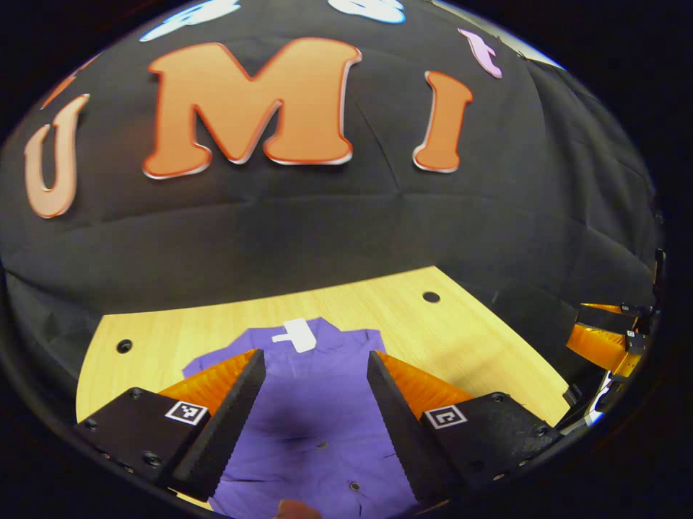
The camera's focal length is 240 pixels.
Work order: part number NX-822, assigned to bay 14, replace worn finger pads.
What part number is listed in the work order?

NX-822

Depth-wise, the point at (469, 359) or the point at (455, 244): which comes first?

The point at (469, 359).

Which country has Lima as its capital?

Lima is the capital of Peru.

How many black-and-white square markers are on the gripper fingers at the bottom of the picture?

Two markers

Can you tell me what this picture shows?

A gripper with black and orange fingers is held over a purple garment lying on a light wooden table, with a black cloth behind it decorated with colorful letters.

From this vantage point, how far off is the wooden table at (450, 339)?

Around 524mm.

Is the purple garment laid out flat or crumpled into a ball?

The purple garment is laid out flat.

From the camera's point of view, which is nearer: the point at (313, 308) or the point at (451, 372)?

The point at (451, 372).

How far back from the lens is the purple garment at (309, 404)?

Around 351mm.

